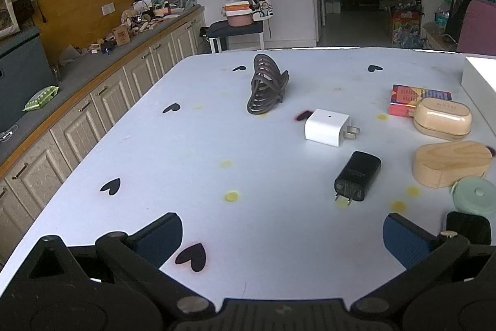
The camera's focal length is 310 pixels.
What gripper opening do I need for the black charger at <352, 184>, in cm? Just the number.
2.9
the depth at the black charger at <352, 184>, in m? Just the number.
0.257
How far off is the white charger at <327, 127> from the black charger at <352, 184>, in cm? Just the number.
8.5
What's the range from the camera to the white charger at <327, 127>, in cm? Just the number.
32.3
